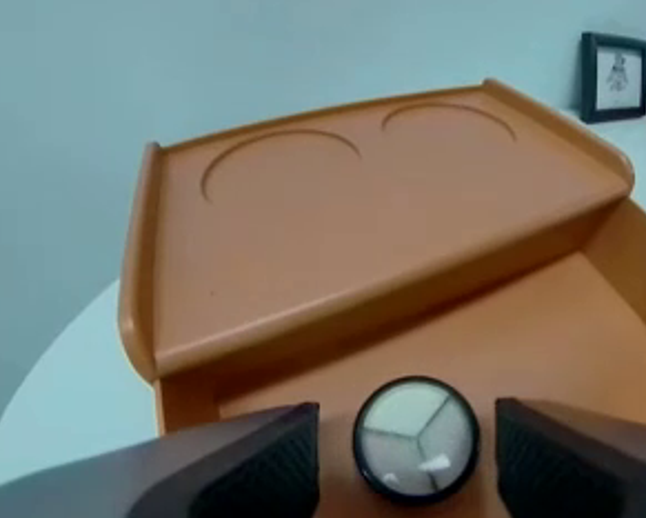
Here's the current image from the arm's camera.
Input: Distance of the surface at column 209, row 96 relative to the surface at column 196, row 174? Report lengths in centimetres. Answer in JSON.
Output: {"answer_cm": 14.0}
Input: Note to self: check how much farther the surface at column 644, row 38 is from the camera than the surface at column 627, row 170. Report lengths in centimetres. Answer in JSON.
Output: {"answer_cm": 15.7}
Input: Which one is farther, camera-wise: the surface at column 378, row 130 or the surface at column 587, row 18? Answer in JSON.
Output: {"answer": "surface at column 587, row 18"}
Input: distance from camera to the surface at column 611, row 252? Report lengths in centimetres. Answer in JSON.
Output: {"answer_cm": 15.4}
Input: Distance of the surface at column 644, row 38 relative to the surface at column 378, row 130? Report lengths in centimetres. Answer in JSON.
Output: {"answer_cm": 49.6}
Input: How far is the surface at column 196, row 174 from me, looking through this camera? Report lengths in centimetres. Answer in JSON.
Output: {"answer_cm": 17.6}
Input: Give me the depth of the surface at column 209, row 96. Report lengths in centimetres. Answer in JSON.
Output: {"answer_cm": 27.4}
